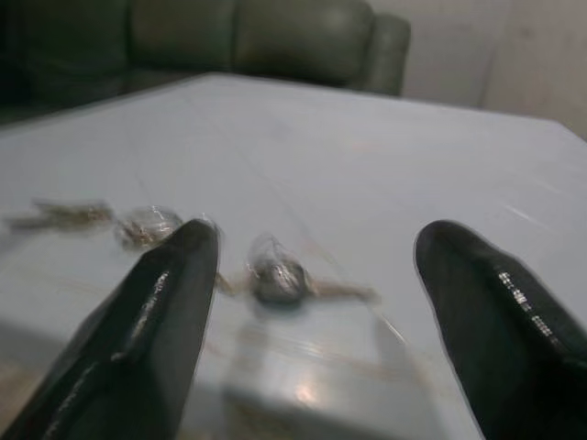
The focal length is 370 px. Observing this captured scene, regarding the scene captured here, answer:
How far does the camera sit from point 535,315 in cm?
6.2

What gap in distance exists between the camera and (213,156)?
0.409 meters

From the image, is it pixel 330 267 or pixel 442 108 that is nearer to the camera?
pixel 330 267

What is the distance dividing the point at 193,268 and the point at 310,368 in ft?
0.401

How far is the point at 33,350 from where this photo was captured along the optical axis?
0.190 meters

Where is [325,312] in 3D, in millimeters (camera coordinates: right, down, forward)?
(18, 54, 212)

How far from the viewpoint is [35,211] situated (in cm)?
27.7

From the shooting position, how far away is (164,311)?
63 millimetres

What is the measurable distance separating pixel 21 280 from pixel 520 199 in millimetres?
424

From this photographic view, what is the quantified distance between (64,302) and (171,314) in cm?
17.7

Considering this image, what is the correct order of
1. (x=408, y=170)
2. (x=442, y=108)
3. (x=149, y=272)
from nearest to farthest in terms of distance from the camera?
(x=149, y=272) < (x=408, y=170) < (x=442, y=108)

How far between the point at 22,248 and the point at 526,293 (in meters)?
0.278

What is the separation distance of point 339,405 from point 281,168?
27.0 cm

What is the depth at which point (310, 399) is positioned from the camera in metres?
0.166

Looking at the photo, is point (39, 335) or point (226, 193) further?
point (226, 193)

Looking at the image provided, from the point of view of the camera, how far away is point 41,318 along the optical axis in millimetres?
194

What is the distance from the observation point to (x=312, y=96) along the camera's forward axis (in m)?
0.807

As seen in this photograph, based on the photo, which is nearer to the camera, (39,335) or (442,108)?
(39,335)

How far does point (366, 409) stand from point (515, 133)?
2.589 feet

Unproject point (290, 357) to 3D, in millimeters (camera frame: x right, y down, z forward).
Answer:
(-2, 70, 184)

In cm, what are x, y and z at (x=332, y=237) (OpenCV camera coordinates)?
(2.9, 1.6, 27.9)

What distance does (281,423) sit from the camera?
0.526 feet

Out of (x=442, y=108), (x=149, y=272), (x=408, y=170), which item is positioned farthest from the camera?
(x=442, y=108)
